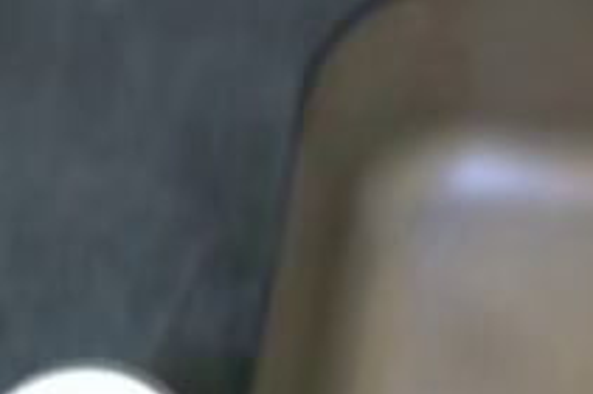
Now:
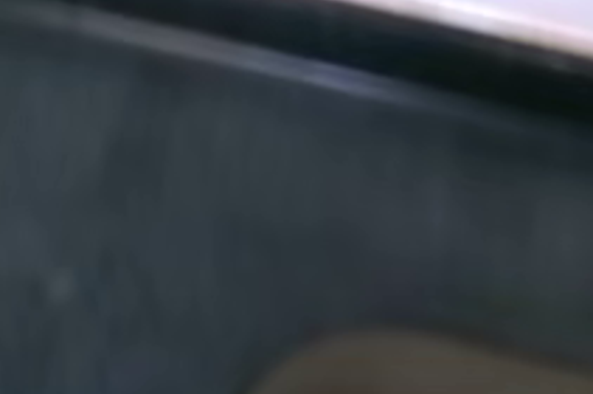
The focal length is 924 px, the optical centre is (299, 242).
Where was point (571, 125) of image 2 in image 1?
out of view
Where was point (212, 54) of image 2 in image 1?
out of view
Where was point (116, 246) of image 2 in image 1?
out of view
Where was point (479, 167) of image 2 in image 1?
out of view
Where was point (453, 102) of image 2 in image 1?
out of view
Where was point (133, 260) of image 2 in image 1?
out of view
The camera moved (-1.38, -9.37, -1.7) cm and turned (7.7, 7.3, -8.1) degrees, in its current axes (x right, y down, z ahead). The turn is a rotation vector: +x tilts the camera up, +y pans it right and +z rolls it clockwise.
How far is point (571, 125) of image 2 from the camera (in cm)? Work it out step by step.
Match in image 1: out of view, so can't triangulate
Depth by eye ≈ 48.6 cm
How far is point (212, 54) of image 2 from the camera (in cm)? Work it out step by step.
Match in image 1: out of view, so can't triangulate
Depth by eye ≈ 49.2 cm
